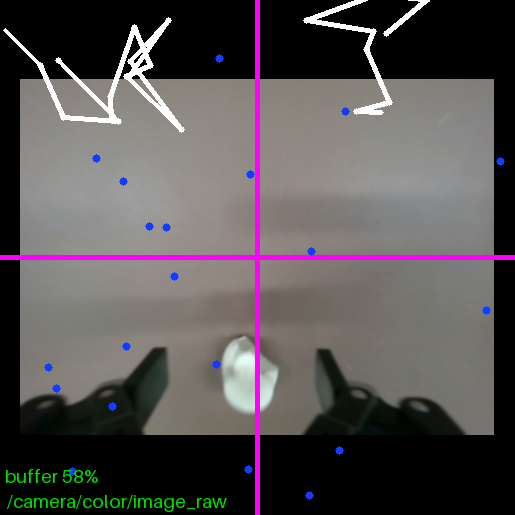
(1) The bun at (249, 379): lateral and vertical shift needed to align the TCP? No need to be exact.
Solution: right 2 mm and down 43 mm
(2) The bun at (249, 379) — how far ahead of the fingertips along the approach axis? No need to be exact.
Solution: 69 mm
